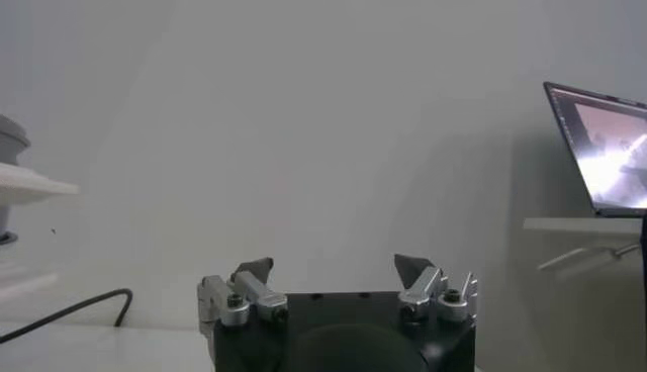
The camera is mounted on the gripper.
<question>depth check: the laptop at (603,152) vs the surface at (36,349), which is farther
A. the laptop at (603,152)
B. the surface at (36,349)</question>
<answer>A.</answer>
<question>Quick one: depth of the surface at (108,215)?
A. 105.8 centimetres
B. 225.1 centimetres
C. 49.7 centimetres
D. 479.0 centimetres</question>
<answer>C.</answer>
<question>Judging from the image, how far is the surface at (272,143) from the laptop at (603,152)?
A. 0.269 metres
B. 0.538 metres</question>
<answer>B.</answer>
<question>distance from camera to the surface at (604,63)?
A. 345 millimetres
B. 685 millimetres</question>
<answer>B.</answer>
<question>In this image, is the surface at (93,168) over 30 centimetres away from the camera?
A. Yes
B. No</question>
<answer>A.</answer>
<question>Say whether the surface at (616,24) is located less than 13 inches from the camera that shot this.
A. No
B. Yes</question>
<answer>A.</answer>
